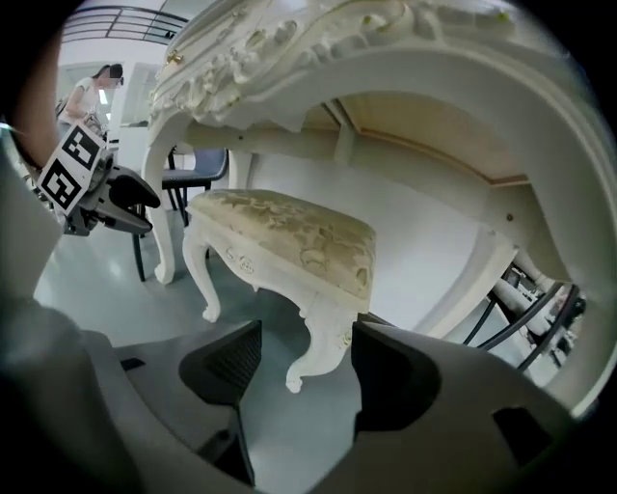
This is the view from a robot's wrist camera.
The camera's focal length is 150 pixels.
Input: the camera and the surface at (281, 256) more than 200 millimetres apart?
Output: No
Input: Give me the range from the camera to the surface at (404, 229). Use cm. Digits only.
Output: 39.2
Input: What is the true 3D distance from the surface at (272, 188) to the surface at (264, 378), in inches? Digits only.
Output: 26.3
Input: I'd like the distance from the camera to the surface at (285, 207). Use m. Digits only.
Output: 0.224
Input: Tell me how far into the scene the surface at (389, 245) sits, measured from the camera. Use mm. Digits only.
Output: 418
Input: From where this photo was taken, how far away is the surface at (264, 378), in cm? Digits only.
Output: 31.3
